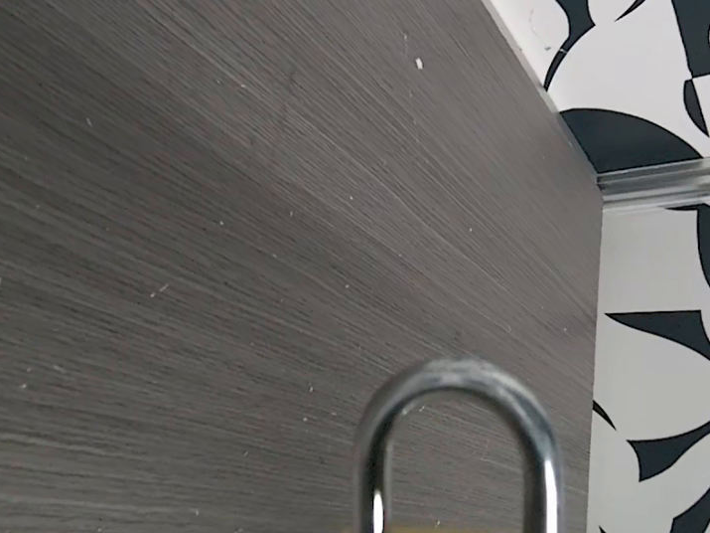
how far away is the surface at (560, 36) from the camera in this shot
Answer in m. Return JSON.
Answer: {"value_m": 0.619}
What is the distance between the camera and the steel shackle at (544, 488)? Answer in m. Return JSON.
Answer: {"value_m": 0.084}
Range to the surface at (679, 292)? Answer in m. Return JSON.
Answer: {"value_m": 0.729}
